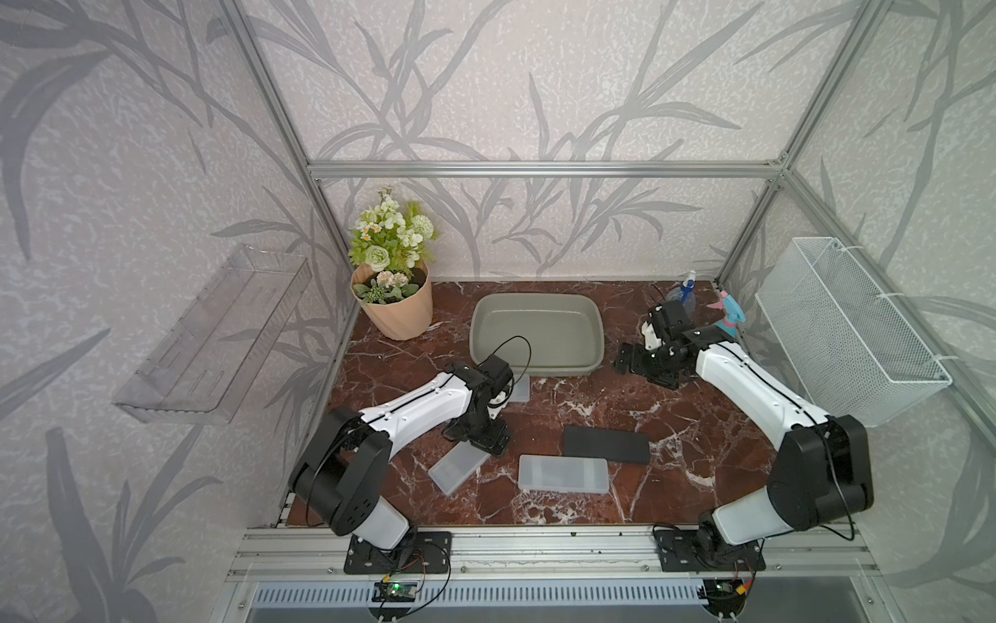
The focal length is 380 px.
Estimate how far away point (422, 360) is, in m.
1.047
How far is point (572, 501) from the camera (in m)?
0.815
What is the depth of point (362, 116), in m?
0.879
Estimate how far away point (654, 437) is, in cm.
90.6
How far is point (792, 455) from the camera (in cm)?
44.0
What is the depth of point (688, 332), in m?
0.642
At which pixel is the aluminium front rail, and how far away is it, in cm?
(319, 555), 75.9 cm
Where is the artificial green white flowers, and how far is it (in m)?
(388, 242), 0.919 m
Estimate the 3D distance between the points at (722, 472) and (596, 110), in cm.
87.1
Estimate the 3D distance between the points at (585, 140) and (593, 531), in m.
0.882
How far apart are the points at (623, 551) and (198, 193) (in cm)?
103.8
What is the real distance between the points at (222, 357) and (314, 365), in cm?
31.0
